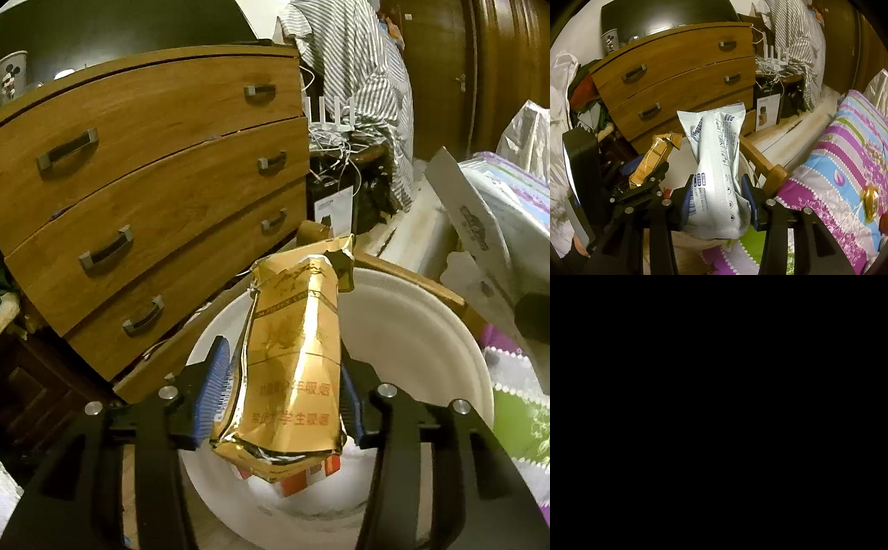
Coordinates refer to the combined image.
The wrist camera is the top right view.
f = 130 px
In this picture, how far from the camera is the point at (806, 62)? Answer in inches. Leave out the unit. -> 31.1
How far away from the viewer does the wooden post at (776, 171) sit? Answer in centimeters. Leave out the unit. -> 22.8
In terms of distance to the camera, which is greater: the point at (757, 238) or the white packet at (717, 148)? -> point at (757, 238)
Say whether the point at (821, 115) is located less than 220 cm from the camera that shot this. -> Yes
